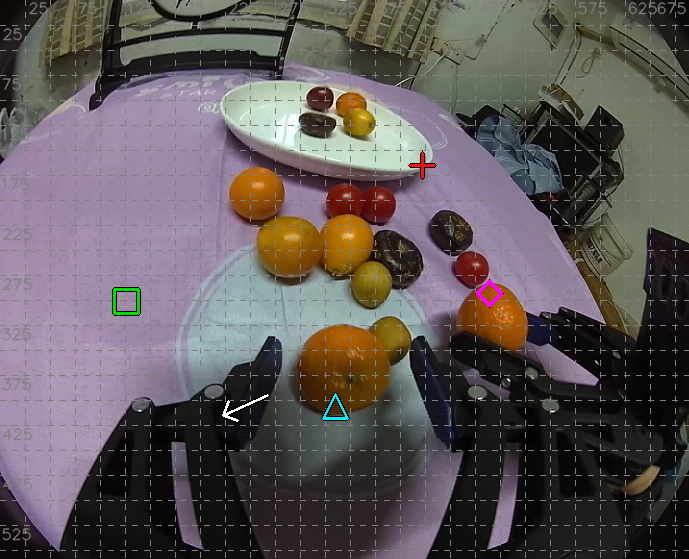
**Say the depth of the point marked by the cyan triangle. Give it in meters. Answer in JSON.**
{"value_m": 0.106}

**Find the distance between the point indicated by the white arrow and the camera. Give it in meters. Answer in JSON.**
{"value_m": 0.067}

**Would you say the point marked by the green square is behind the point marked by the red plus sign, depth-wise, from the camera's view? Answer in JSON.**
{"value": false}

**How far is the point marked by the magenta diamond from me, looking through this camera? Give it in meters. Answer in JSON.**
{"value_m": 0.129}

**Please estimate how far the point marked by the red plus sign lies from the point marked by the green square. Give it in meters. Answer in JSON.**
{"value_m": 0.267}

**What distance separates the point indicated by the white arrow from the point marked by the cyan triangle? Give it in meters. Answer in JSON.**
{"value_m": 0.053}

